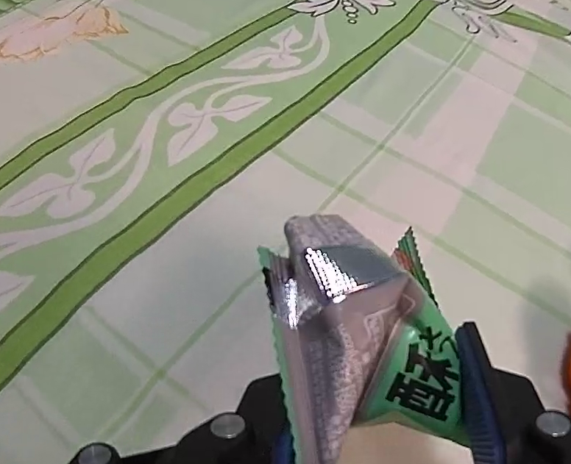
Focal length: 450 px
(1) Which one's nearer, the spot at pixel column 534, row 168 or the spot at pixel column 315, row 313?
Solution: The spot at pixel column 315, row 313.
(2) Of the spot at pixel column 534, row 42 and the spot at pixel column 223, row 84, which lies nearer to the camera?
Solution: The spot at pixel column 223, row 84.
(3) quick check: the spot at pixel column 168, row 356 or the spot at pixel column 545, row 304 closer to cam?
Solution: The spot at pixel column 168, row 356.
